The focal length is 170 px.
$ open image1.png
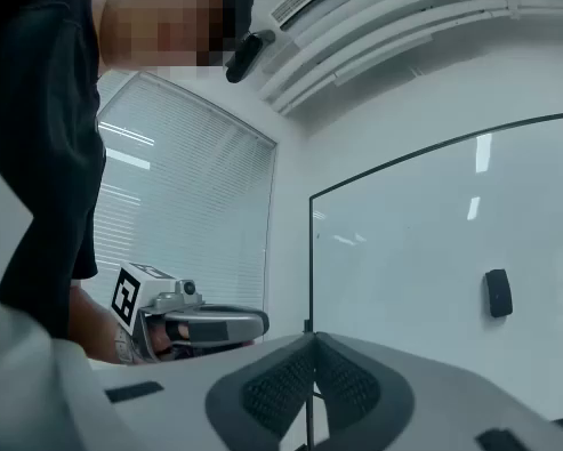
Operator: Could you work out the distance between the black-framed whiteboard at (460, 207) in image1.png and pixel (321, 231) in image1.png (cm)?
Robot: 54.4 cm
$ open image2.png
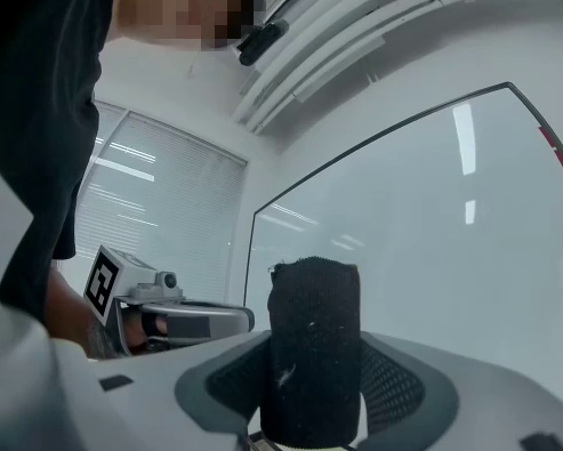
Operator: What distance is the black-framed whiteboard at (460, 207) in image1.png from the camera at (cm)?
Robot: 34.1 cm
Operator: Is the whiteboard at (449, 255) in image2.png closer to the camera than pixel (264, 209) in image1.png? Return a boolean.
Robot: True
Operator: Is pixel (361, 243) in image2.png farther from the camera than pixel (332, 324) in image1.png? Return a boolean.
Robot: False
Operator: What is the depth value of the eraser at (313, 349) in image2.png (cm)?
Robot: 8.1 cm
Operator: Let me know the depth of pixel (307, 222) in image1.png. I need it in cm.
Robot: 137.5 cm
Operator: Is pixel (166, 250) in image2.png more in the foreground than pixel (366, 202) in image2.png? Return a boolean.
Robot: False
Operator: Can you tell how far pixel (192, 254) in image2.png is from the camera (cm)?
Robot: 117.2 cm
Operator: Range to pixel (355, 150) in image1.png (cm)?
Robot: 114.2 cm
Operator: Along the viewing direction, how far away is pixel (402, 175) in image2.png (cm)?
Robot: 37.3 cm
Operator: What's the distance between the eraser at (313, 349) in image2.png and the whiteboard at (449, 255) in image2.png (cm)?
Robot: 34.7 cm
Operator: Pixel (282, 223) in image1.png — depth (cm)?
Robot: 121.9 cm
